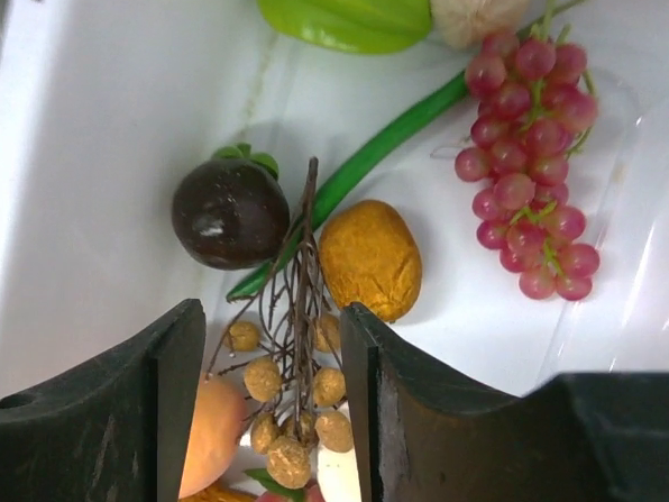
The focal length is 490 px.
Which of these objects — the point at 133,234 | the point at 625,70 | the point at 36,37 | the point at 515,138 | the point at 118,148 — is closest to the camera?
the point at 36,37

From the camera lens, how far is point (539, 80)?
0.822 feet

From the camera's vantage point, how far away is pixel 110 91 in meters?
0.19

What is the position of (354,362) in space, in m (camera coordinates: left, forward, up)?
(-0.004, 0.116, -0.026)

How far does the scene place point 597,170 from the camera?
28.1 centimetres

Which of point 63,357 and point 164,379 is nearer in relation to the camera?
point 164,379

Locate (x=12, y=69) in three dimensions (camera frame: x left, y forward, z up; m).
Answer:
(0.112, 0.159, 0.064)

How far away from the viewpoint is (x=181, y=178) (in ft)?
0.87

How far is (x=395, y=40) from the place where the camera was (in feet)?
0.84

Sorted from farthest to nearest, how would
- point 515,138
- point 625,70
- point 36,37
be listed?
point 625,70 → point 515,138 → point 36,37

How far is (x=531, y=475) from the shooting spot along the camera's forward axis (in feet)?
0.14

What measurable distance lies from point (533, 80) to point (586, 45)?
2.28 inches

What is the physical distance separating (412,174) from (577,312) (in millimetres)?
121

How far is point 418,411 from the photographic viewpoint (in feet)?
0.22

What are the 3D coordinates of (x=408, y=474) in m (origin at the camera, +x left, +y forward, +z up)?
(-0.010, 0.069, -0.031)

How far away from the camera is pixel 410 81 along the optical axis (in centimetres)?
28.6

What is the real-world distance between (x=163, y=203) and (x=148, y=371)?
17.7cm

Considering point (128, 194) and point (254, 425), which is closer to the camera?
point (128, 194)

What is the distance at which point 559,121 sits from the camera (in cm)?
24.6

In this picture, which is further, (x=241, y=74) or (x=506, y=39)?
(x=241, y=74)

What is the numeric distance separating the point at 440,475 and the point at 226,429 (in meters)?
0.23

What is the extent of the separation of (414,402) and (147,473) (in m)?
0.06

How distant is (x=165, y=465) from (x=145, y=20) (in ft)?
0.57
